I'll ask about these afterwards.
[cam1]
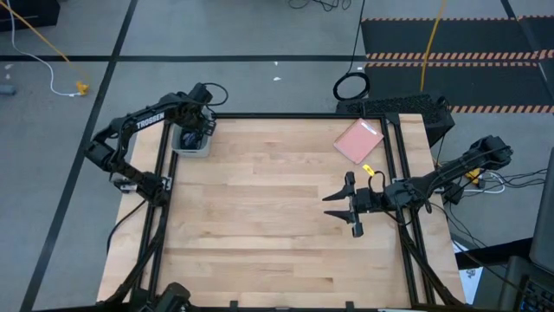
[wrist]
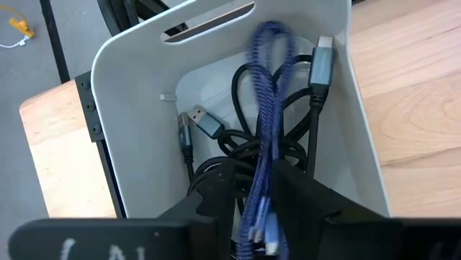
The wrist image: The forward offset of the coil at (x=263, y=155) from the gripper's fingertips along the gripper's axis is 4 centimeters.
